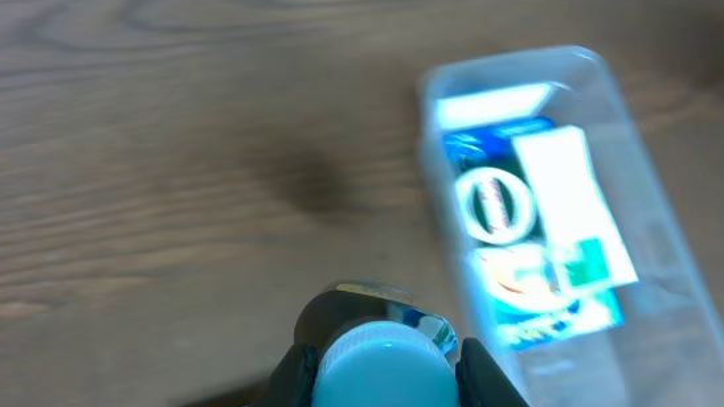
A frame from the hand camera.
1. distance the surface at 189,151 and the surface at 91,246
10.6 cm
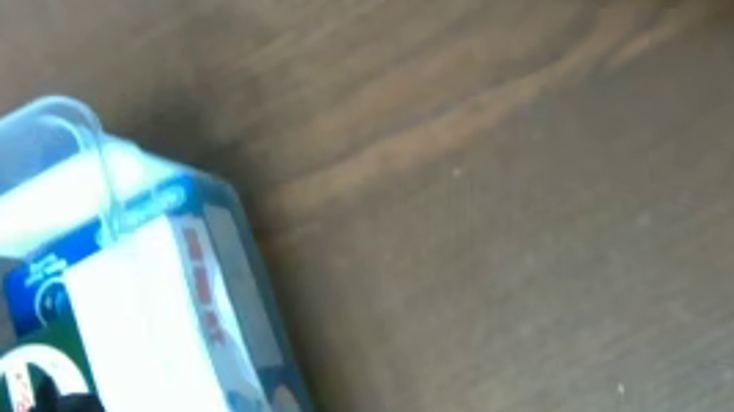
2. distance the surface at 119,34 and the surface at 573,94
22.8 cm
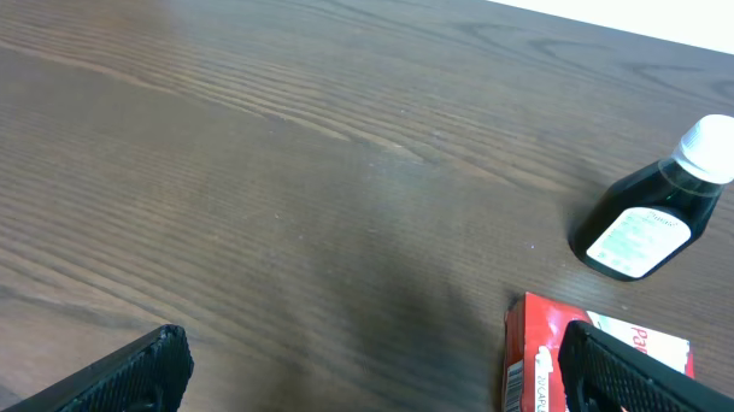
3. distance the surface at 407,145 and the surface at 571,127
16.4 cm
